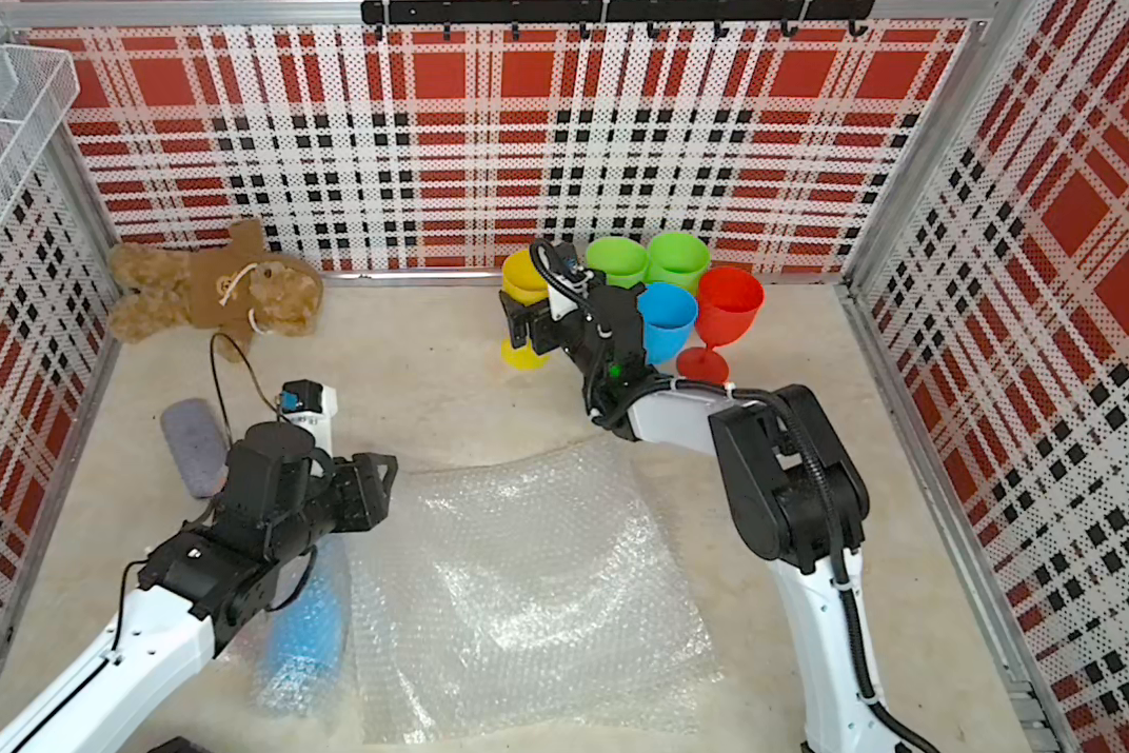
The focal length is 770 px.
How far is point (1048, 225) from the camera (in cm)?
88.3
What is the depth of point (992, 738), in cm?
81.4
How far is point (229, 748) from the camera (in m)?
0.809
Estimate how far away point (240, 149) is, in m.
1.097
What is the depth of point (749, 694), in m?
0.846
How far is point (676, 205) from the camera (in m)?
1.205
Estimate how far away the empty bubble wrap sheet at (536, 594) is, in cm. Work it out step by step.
Endpoints: (526, 446), (546, 741)
Physical size: about 34.4 cm
Size in pixels = sqrt((546 - 526)^2 + (741 - 446)^2) = 296 px
Distance from the camera = focal length * physical size / size in pixels = 770 * 34.4 / 296 = 89.5 cm
